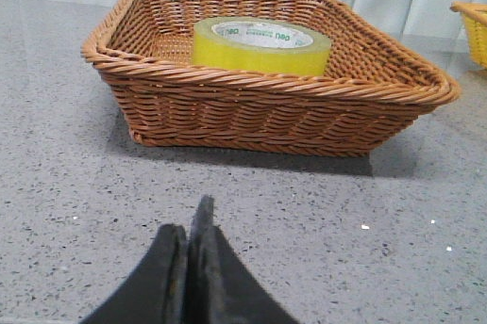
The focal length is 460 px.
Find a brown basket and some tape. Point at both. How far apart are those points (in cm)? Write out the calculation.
Brown basket: at (377, 87), depth ≈ 27.6 cm
Tape: at (227, 42), depth ≈ 34.7 cm
Gap across the image ≈ 9.4 cm
Depth gap = 34.7 − 27.6 = 7.1 cm
Distance = √(gap across the image² + depth gap²) = √(9.4² + 7.1²) = 11.8 cm
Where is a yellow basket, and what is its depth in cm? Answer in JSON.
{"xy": [479, 16], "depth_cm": 55.5}
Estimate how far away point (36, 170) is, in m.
0.284
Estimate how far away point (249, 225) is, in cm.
25.4
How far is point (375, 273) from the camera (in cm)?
22.9
